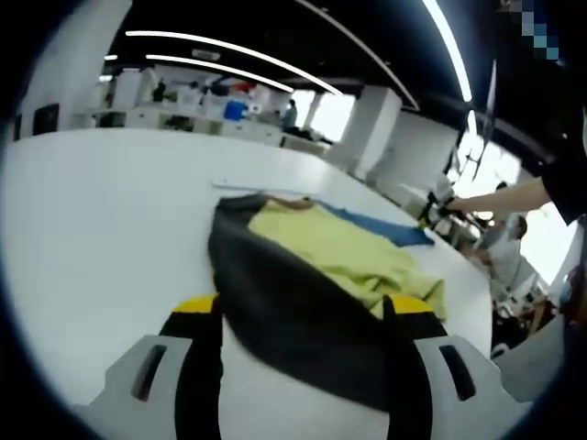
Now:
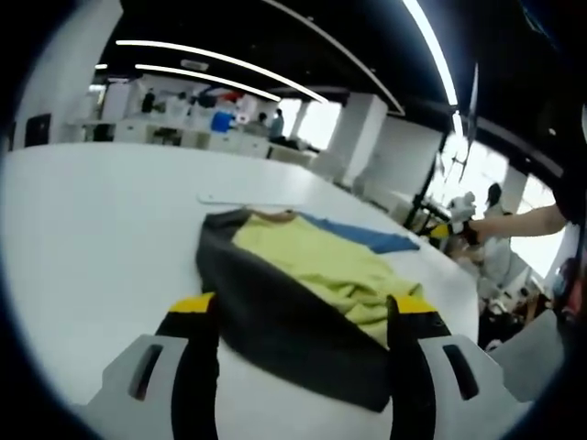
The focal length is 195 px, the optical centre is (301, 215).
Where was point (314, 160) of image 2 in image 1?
[327, 152]
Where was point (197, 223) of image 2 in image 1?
[210, 207]
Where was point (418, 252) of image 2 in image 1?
[433, 247]
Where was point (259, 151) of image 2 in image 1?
[272, 140]
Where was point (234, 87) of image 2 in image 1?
[246, 77]
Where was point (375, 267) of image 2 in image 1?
[399, 259]
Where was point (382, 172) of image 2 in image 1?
[395, 167]
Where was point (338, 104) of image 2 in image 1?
[352, 97]
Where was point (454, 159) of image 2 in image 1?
[468, 157]
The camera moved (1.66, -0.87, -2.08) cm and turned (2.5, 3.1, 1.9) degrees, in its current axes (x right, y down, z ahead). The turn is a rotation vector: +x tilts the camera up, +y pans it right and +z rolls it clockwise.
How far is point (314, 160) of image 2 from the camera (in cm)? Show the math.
In image 1: (327, 152)
Lens distortion: small
Corrected for the turn = (327, 152) rotated by (-2.5, -3.1, -1.9) degrees = (314, 161)
Shift in y = 161 - 160 = 1 px, too small to triangulate
Depth by eye ~ 275.7 cm
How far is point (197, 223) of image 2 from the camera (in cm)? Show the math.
In image 1: (210, 207)
Lens distortion: too large to triangulate
Depth by eye ~ 30.2 cm
